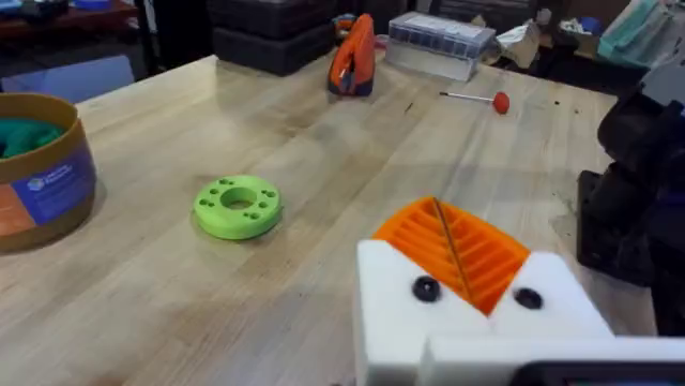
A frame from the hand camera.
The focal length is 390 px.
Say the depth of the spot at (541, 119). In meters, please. 0.693 m
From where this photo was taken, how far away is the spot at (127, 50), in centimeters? 259.8 cm
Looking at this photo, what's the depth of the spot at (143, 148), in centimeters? 50.8 cm
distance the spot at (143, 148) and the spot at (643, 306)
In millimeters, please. 587 mm
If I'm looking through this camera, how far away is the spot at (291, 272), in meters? 0.365 m
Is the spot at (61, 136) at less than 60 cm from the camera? yes
